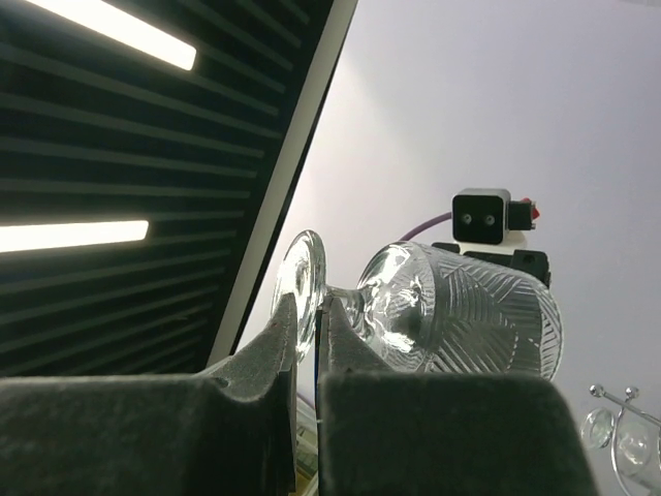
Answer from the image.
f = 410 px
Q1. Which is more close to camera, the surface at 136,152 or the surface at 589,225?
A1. The surface at 589,225.

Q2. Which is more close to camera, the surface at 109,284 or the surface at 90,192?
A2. The surface at 90,192.

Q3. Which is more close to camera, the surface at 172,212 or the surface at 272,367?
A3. The surface at 272,367.

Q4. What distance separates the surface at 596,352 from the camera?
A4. 0.76 metres.

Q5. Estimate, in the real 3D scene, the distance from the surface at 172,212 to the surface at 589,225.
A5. 2.34 metres.

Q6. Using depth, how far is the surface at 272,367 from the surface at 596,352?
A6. 0.86 metres.

